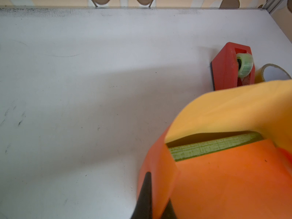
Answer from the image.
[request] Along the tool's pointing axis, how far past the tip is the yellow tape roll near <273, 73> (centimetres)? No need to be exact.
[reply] 23 centimetres
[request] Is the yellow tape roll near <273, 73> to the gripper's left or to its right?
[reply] Right
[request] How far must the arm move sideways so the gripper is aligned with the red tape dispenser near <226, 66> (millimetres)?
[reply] Right 162 millimetres
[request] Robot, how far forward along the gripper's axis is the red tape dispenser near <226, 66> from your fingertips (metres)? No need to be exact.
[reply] 0.22 metres
